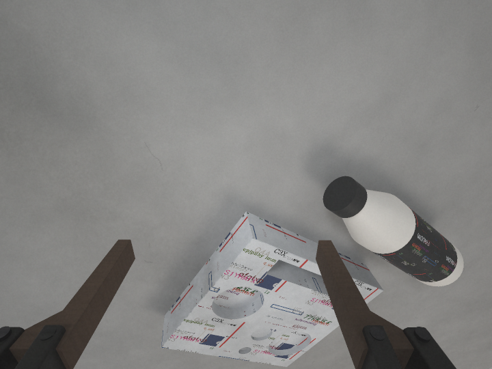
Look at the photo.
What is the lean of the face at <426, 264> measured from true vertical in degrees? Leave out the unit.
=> 86
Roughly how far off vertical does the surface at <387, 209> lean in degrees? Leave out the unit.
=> 40
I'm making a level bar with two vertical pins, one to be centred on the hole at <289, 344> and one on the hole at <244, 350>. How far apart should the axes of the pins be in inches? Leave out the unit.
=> 2.1
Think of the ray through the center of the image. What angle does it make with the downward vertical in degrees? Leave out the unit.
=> 33
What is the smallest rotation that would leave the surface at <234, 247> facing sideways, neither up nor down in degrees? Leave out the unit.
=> 0
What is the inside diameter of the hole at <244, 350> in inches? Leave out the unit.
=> 0.6
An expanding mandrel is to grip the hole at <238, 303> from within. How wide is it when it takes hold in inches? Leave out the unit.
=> 1.9
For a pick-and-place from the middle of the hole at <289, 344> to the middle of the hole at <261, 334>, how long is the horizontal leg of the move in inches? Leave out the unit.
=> 1.8
